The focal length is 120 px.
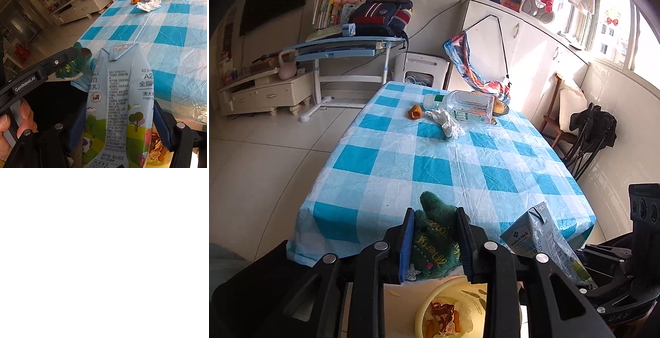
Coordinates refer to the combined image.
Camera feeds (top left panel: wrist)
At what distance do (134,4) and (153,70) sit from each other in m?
0.27

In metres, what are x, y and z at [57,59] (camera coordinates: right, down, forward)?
(-0.061, -0.031, 0.144)

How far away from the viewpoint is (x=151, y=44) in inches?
7.00

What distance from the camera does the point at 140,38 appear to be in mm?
200

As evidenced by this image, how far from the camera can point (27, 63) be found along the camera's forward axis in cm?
247.7

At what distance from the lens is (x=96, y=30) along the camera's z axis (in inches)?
11.96

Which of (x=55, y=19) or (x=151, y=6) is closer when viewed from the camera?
(x=151, y=6)

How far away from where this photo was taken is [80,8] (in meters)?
1.48

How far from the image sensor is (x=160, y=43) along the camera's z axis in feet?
0.55

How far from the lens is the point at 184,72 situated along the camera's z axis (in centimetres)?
12.2

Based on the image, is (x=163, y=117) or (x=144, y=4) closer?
(x=163, y=117)

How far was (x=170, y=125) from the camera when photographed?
70mm

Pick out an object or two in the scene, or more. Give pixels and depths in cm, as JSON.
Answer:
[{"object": "carton", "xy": [119, 114], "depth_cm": 9.2}]

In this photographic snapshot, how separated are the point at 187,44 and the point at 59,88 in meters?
0.40

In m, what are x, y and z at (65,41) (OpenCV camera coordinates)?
(-0.596, -0.625, 1.625)

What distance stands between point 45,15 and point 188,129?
4.22 metres

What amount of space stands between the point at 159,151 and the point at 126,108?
0.44 m

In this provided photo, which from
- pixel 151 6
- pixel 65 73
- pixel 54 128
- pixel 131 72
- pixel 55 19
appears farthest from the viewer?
pixel 55 19
